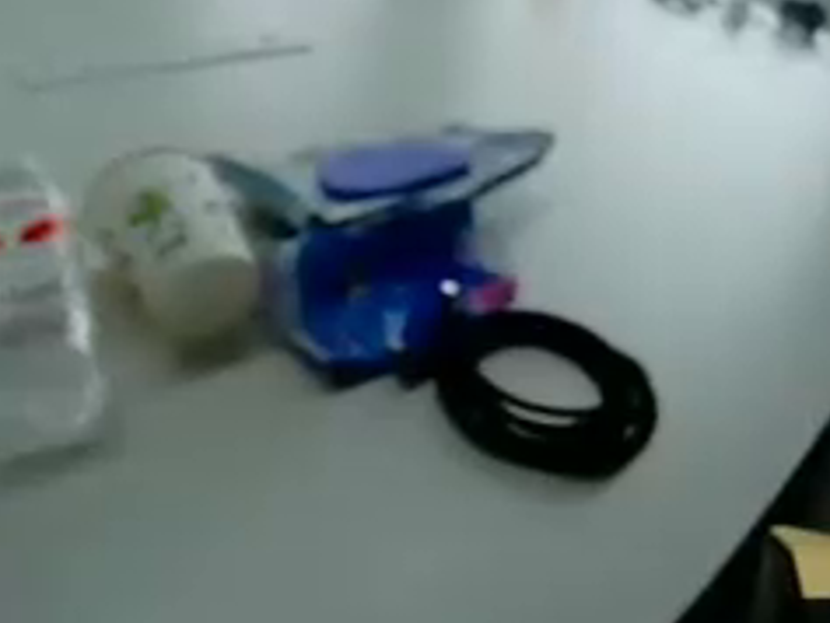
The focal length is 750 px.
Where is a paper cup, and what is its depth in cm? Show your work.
Position in the image: (162, 211)
Edge pixels: (128, 275), (236, 204)
Size in the image = sqrt((236 - 128)^2 + (275 - 204)^2) = 129 px
Physical size: about 6.1 cm
Distance from the camera = focal length * physical size / size in the image = 750 * 6.1 / 129 = 35.5 cm
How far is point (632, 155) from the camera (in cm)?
62.0
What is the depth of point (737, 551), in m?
0.269
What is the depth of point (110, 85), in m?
0.593
